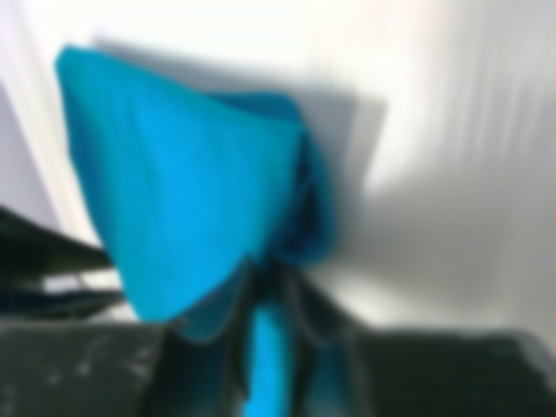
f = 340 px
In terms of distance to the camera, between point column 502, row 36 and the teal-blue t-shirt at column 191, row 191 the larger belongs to the teal-blue t-shirt at column 191, row 191.
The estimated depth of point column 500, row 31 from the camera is 0.070 metres.
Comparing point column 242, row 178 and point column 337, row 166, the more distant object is point column 242, row 178.
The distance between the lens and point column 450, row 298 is 0.102 metres.
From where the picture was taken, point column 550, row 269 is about 0.079 metres away.
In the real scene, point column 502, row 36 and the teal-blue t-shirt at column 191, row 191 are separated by 0.140 metres, point to point.
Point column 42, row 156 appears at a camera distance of 0.516 metres.
